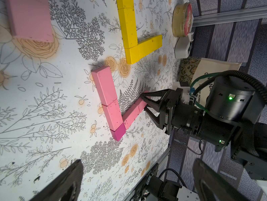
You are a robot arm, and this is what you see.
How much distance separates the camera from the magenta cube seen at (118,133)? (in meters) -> Measured from the camera, the magenta cube seen at (118,133) is 0.250 meters away.
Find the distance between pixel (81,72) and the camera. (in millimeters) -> Measured from the camera, pixel (81,72) is 170 millimeters away.
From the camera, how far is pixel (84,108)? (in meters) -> In camera coordinates, pixel (84,108) has a depth of 0.187 meters.
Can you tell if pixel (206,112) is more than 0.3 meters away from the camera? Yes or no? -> No.
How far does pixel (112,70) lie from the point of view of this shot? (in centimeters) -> From the lens, pixel (112,70) is about 21.8 centimeters away.
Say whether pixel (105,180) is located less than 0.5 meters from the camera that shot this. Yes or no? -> Yes.
